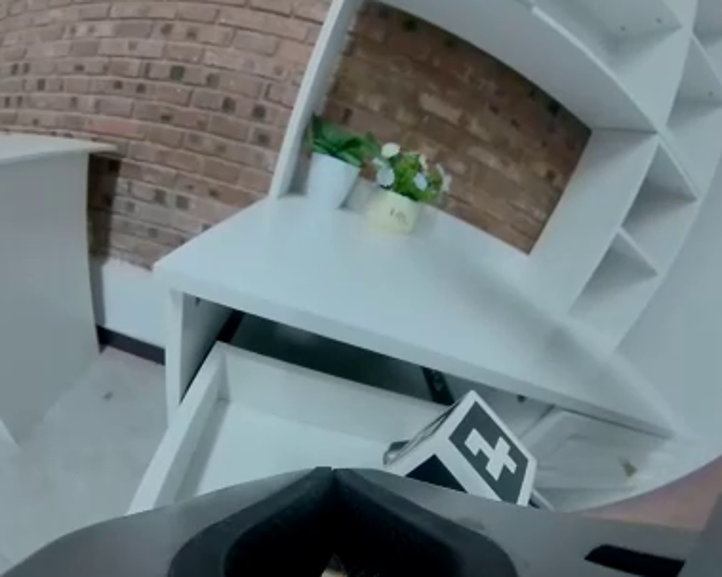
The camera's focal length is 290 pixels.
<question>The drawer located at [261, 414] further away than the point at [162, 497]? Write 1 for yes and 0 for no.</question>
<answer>1</answer>
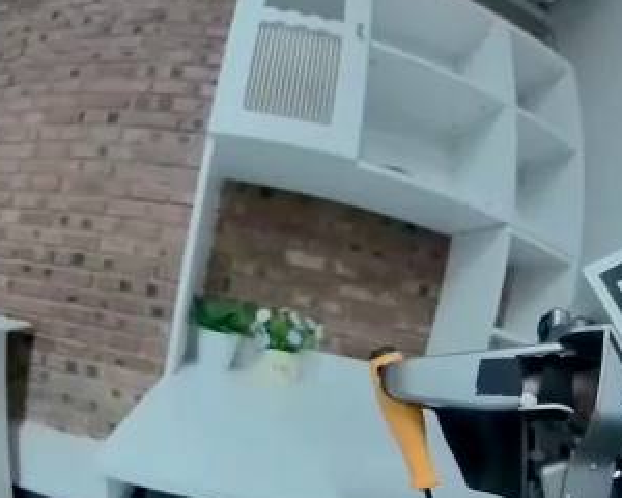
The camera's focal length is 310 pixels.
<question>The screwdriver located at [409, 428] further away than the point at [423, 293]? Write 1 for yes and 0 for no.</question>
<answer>0</answer>
